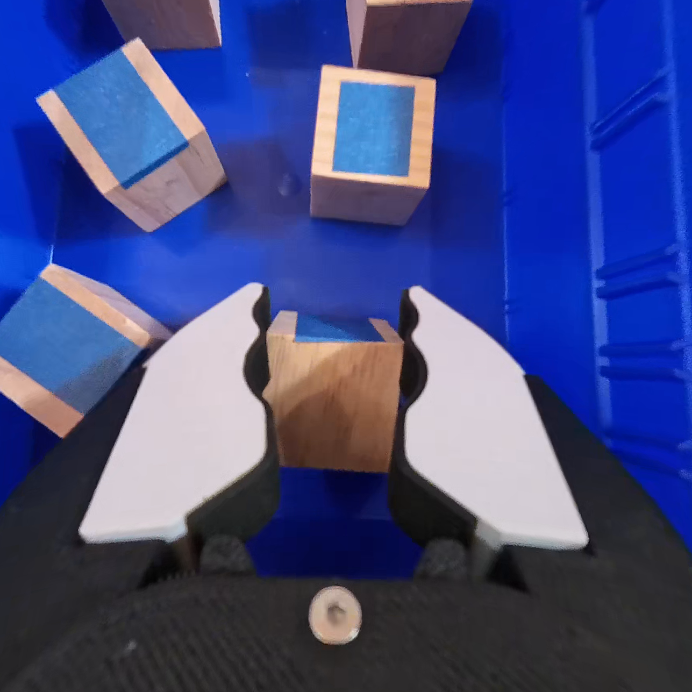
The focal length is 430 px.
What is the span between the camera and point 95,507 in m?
0.067

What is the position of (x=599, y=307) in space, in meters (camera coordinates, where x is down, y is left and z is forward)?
(-0.013, -0.077, 0.132)

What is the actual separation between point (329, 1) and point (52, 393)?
0.193m

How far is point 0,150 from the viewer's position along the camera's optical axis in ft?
0.449

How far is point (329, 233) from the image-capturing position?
0.580 ft

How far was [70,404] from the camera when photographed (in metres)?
0.130

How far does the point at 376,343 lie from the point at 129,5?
157mm

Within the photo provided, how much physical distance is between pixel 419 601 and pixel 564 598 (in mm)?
20

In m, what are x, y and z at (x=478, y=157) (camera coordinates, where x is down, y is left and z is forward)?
(-0.083, -0.058, 0.183)

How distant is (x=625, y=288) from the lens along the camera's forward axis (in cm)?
12.2

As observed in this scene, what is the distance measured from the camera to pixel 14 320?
128 millimetres

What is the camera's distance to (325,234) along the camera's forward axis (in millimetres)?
177

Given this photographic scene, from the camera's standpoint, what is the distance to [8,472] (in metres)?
0.154

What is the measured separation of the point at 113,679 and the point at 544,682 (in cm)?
4.5

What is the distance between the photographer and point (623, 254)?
12.4cm

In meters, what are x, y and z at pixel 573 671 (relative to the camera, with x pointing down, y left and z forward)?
(0.034, -0.024, 0.050)
